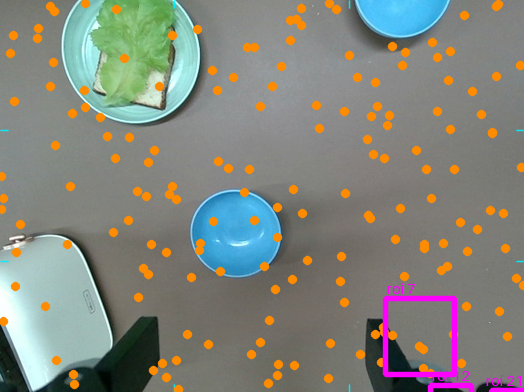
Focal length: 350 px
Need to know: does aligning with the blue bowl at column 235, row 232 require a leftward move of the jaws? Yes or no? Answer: yes
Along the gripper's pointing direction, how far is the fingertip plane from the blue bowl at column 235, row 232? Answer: 402 millimetres
